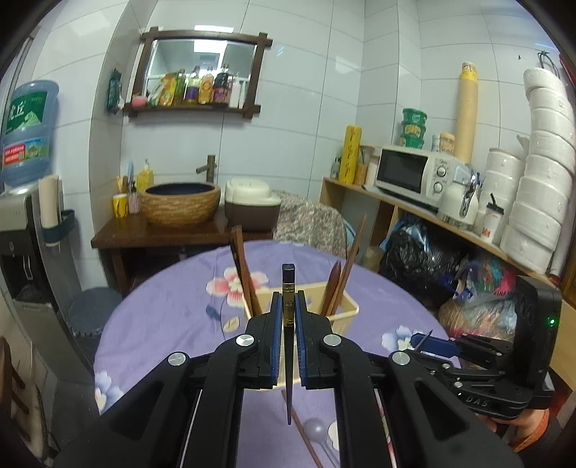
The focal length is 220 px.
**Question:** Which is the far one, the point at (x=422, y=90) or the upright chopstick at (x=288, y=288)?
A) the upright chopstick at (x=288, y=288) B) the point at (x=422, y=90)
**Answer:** B)

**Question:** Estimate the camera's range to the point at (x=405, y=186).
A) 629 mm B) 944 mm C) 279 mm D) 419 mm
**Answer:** B)

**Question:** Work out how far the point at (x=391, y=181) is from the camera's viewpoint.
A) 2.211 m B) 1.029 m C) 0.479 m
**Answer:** B)

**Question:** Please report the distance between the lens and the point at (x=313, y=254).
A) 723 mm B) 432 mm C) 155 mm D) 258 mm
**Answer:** A)

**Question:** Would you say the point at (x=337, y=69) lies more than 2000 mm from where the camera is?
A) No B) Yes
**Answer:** A)

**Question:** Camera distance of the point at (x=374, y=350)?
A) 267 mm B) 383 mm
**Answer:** B)

